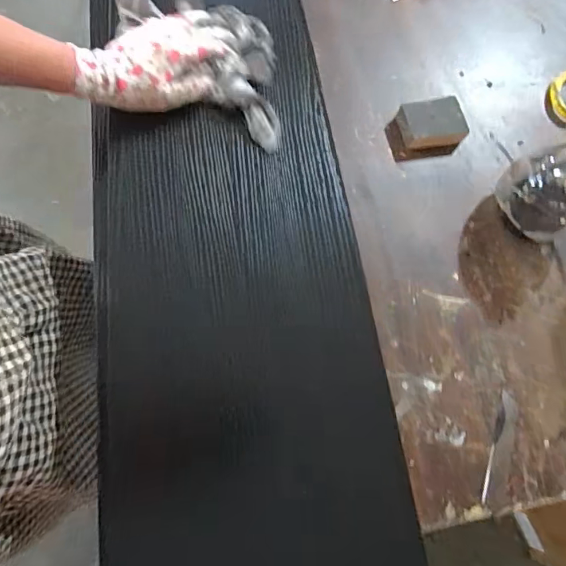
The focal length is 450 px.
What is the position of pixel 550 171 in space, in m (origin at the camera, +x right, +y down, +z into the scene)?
(0.254, -0.112, 0.430)

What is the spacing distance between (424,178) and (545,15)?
31.6 cm

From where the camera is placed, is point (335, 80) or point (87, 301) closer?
point (335, 80)

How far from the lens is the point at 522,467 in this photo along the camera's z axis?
44.8 centimetres

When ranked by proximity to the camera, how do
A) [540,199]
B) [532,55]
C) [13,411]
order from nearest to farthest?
1. [13,411]
2. [540,199]
3. [532,55]

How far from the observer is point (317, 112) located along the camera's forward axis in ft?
1.563

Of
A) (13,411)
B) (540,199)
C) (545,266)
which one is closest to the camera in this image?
(13,411)

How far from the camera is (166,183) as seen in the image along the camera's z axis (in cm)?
49.5

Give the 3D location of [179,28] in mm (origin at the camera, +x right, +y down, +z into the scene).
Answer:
(-112, -274, 439)

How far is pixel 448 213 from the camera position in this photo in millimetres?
501

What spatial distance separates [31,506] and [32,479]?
107 millimetres

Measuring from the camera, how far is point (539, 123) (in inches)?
20.96

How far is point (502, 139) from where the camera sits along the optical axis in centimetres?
52.6

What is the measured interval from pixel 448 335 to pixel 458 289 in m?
0.050

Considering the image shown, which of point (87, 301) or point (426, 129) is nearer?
point (426, 129)

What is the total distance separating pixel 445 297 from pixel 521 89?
29.4cm

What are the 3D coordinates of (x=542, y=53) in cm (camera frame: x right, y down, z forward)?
(33.6, -30.1, 55.5)

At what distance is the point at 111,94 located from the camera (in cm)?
41.3

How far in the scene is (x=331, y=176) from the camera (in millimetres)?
463

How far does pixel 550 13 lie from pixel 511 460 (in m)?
0.557

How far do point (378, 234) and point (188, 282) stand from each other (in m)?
0.226

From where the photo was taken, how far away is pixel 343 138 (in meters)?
0.508

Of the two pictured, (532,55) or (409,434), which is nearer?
(409,434)
